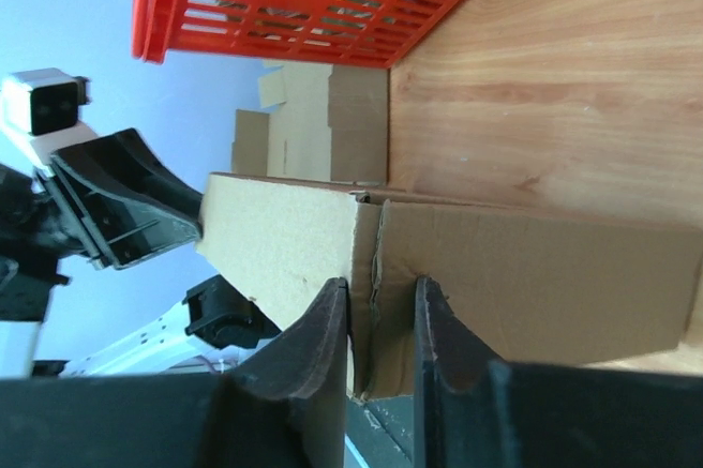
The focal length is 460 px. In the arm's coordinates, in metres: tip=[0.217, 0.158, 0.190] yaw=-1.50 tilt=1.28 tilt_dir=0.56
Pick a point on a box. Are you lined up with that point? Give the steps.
Box: pixel (568, 285)
Where the gripper would land if lowered straight down: (659, 287)
Gap right in the picture ~ 0.019 m (measured in the arm's xy plane; from this camera angle, the point appears left of the landing spot)
Gap up in the picture ~ 0.001 m
Picture right, in the arm's axes = (cos(yaw), sin(yaw)) = (cos(-1.50), sin(-1.50)) = (0.071, -0.997)
Picture up, in the arm's axes = (-sin(yaw), cos(yaw)) = (0.997, 0.071)
Move = gap right * picture right + gap up * picture up = 0.019 * (0.071, -0.997) + 0.001 * (0.997, 0.071) = (0.002, -0.019) m
Goal = tip + move = (0.217, 0.158) + (0.002, -0.019) = (0.219, 0.139) m
Length of the move = sqrt(0.002**2 + (-0.019)**2) = 0.019 m
Lined up (within 0.02 m)? 0.019 < 0.02, so yes
